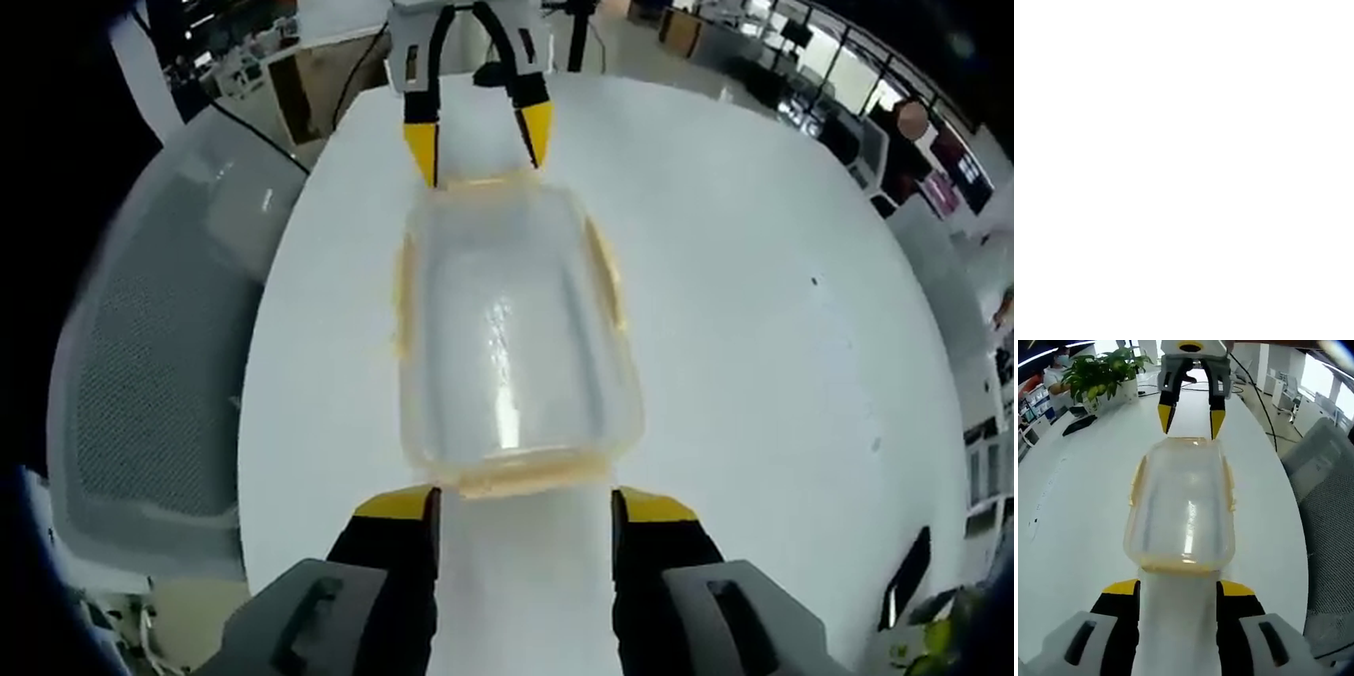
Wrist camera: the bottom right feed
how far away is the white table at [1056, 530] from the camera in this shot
approximately 213 mm
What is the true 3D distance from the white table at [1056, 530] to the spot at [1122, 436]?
approximately 289 mm
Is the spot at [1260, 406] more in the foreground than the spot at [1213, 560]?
nope
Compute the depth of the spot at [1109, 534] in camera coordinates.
approximately 211 mm
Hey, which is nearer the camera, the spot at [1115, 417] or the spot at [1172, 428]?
the spot at [1172, 428]
